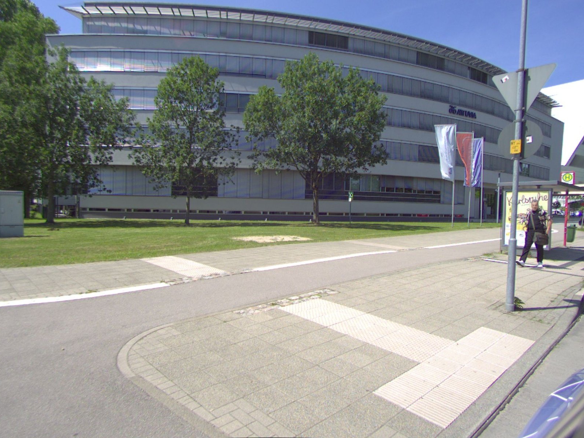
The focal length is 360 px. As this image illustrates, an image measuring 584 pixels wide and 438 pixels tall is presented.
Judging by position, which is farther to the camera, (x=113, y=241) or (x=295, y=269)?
(x=113, y=241)

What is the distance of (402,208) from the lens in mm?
38937

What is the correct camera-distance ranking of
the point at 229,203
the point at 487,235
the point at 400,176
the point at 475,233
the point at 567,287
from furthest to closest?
the point at 400,176
the point at 229,203
the point at 475,233
the point at 487,235
the point at 567,287

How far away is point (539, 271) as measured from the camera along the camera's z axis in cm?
894

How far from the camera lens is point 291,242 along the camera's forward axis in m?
12.7

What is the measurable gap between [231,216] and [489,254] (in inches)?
973

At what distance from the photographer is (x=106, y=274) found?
681cm

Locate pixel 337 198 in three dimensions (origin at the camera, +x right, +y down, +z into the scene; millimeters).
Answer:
(4463, -1921, 36166)

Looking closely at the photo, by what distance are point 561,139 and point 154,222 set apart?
65.8 meters

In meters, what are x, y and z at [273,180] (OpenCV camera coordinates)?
(-1.75, -3.56, 34.24)

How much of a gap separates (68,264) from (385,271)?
6.89 meters

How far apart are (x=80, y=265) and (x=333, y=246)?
24.1ft

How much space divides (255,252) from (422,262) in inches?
174

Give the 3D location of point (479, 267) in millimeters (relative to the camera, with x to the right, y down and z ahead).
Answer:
(4466, 1115, 8949)

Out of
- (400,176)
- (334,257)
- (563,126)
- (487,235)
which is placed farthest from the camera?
(563,126)

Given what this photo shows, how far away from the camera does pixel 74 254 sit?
8.75 meters

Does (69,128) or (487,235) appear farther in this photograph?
(69,128)

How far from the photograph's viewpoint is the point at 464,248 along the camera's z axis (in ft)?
43.5

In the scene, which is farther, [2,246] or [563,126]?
[563,126]

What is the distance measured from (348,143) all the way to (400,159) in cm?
1614

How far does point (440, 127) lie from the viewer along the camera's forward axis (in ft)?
86.8

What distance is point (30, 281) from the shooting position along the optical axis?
6.02 metres

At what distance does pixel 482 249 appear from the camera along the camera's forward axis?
13.3 m
